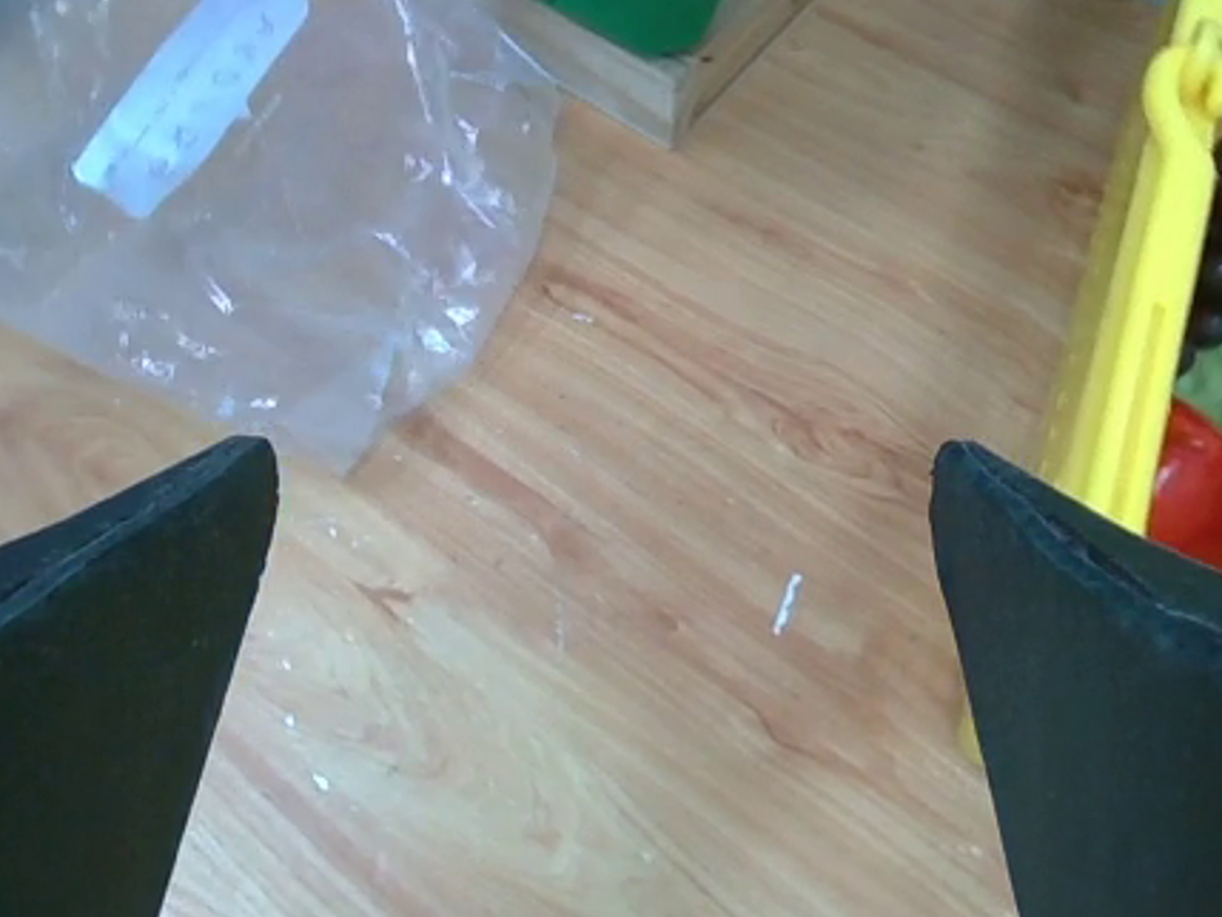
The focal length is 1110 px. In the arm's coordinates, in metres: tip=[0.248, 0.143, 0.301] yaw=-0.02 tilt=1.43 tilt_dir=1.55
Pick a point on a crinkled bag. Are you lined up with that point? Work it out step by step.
Crinkled bag: pixel (323, 132)
Spot straight below the gripper: (603, 810)
Error right in the image ~ -0.138 m
Error up in the image ~ 0.290 m
Image right, in the arm's axes = (cos(yaw), sin(yaw)) = (cos(-0.02), sin(-0.02)) = (1.000, -0.020)
Image up, in the arm's axes = (-sin(yaw), cos(yaw)) = (0.020, 1.000)
Move = error right * image right + error up * image up = -0.138 * (1.000, -0.020) + 0.290 * (0.020, 1.000) = (-0.132, 0.293) m
Target = tip + move = (0.248, 0.143) + (-0.132, 0.293) = (0.116, 0.436) m
Length of the move = sqrt((-0.132)**2 + 0.293**2) = 0.321 m
Lined up (within 0.02 m)? 0.321 >= 0.02, so no
